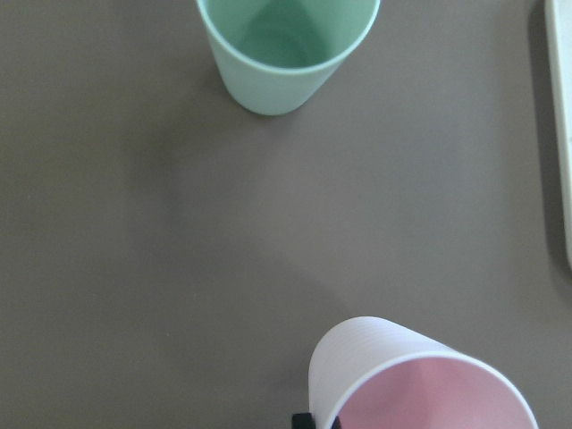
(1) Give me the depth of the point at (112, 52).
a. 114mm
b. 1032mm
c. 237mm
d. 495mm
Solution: c. 237mm
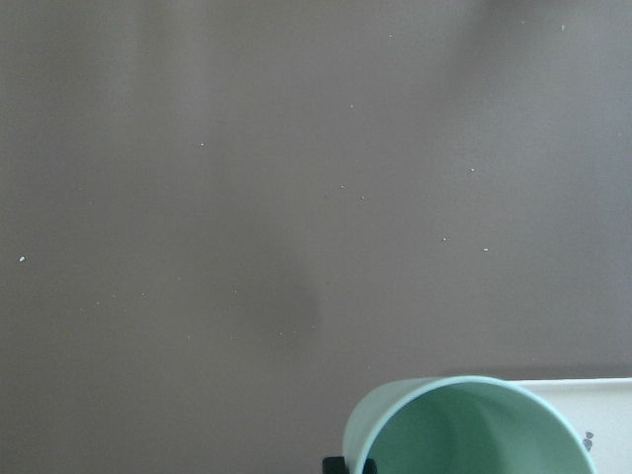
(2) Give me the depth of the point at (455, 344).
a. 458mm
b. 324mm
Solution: b. 324mm
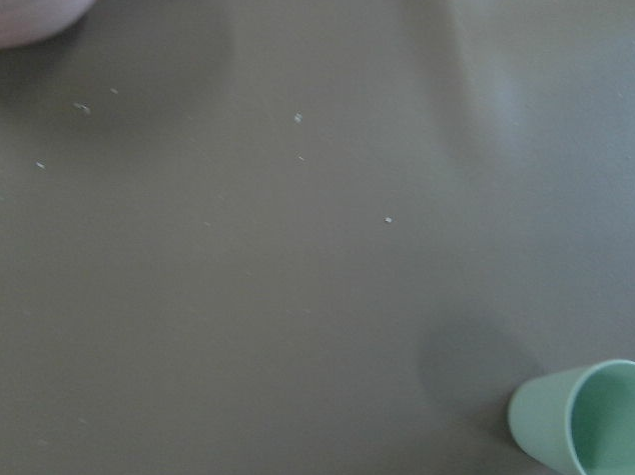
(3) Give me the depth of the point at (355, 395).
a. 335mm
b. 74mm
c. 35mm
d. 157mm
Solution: a. 335mm
